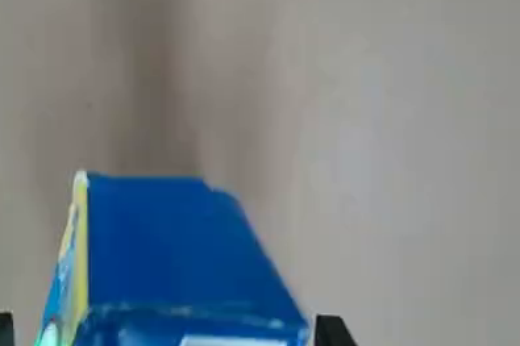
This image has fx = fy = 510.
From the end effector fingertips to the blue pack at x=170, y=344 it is 0.7 cm.
